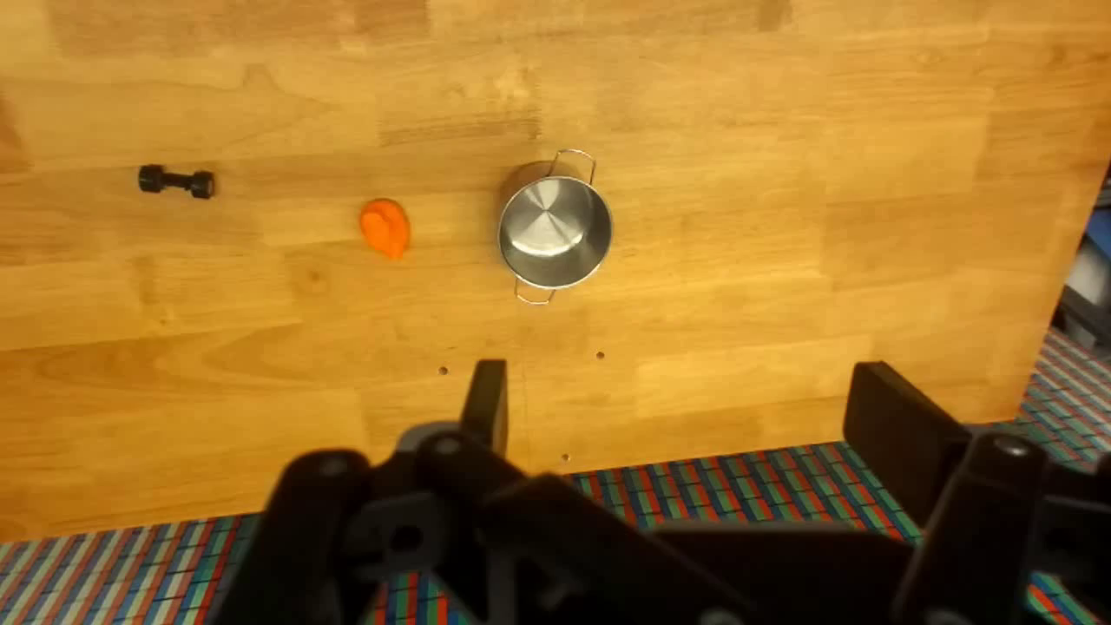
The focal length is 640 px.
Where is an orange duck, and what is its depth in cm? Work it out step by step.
Pixel: (385, 228)
Edges: (384, 198), (384, 256)
Span in pixels = 256 - 198 = 58 px
Real span ≈ 4.9 cm
Depth = focal length · real span / span in pixels = 640 · 4.9 / 58 = 54.1 cm
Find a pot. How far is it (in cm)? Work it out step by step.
Pixel: (555, 233)
Edges: (538, 175), (571, 285)
Span in pixels = √((571 - 538)² + (285 - 175)²) = 115 px
Real span ≈ 10.1 cm
Depth = focal length · real span / span in pixels = 640 · 10.1 / 115 = 56.2 cm
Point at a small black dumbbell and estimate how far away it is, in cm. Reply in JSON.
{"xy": [175, 180], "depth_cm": 51.0}
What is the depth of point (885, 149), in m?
0.596
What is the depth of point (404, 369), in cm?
63.0
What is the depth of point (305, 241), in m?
0.558
